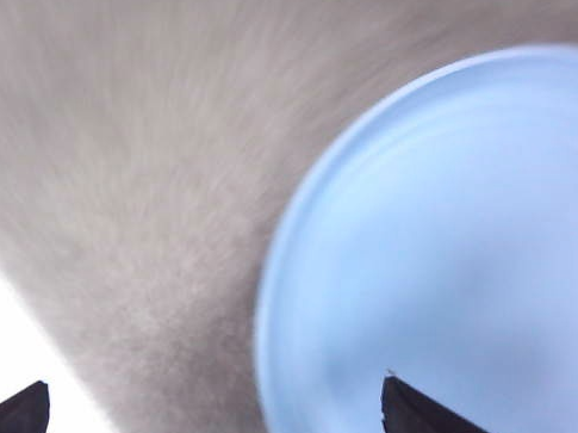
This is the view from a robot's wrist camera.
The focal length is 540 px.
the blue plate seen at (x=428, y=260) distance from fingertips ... 0.11 metres
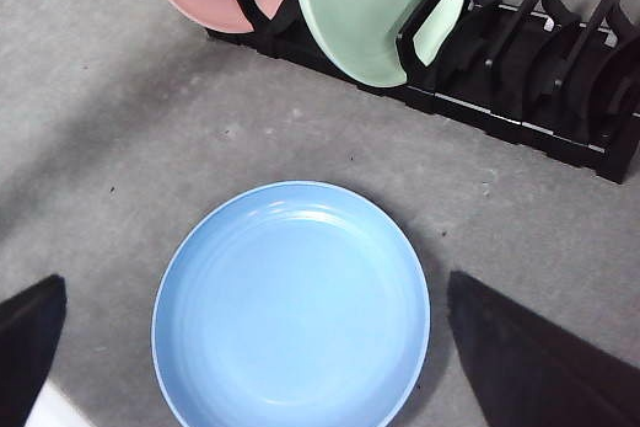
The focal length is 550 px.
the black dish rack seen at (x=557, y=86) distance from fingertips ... 0.31 metres
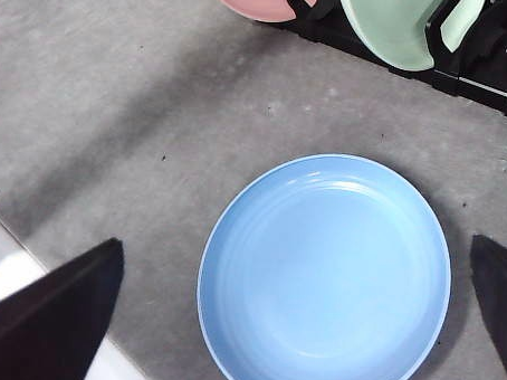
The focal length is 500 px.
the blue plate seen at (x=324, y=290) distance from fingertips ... 0.29 metres
